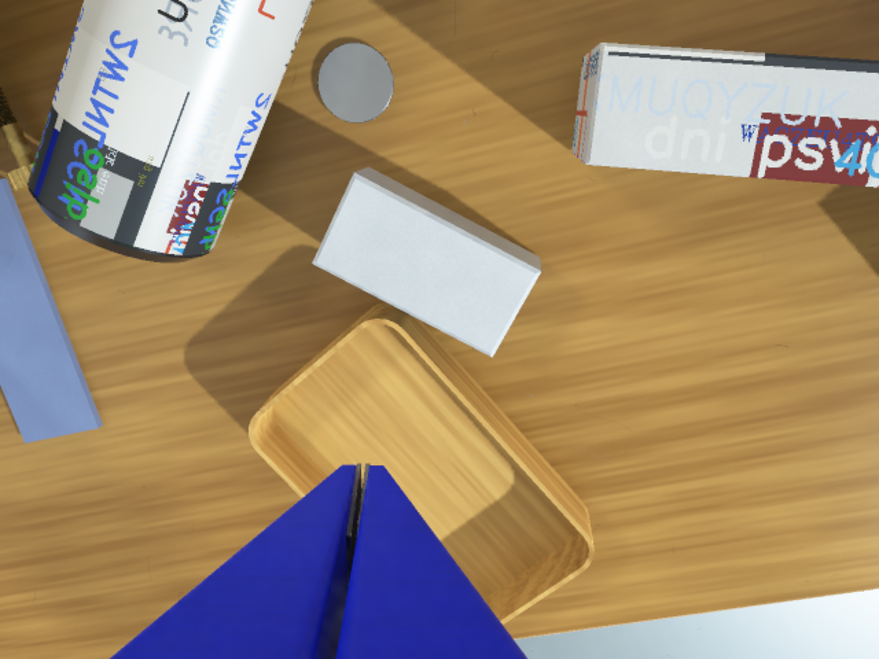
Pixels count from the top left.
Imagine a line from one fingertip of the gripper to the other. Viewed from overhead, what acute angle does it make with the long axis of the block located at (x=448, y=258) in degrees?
25 degrees.
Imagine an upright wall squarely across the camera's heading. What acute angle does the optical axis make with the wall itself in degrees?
18 degrees.
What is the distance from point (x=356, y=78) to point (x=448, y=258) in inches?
2.5 in.
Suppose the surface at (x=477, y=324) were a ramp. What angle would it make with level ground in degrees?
0 degrees.
